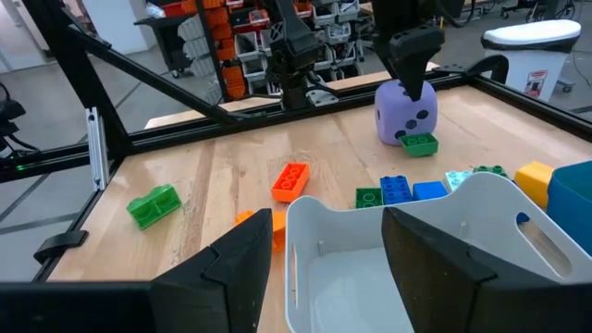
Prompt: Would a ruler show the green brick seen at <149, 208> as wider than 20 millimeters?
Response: yes

